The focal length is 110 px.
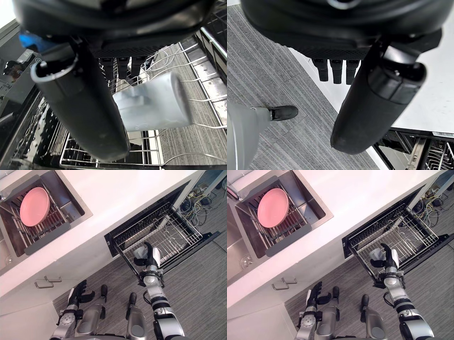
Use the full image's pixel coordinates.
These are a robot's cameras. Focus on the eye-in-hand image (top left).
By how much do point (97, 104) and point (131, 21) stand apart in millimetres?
43

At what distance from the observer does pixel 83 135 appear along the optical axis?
67mm

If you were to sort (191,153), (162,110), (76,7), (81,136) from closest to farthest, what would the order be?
(76,7)
(81,136)
(162,110)
(191,153)

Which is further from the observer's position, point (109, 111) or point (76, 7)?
point (109, 111)

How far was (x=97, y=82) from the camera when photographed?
0.197 ft

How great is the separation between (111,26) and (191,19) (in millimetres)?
36

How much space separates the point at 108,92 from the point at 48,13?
4.8cm

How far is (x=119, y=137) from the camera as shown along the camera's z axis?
0.08 metres

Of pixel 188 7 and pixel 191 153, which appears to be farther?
pixel 191 153

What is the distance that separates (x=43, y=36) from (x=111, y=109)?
0.05 m

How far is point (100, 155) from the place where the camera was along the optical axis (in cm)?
8.0

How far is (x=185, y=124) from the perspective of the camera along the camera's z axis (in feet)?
0.41

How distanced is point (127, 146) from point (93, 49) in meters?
0.08

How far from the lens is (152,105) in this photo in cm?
14.1

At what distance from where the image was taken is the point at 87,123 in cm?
6.2

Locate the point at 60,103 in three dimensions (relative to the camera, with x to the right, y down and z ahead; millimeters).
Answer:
(-28, 8, 53)

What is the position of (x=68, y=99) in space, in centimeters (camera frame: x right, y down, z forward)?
(-2.3, 0.6, 5.2)

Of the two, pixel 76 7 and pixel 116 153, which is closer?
pixel 76 7

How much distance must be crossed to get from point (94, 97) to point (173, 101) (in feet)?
0.32

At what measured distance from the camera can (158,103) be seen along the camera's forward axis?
0.14 metres

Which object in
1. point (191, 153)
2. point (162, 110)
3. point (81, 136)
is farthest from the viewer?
point (191, 153)

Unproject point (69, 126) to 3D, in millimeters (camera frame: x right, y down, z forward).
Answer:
(-27, 24, 63)

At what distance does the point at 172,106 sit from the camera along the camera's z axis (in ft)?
0.40
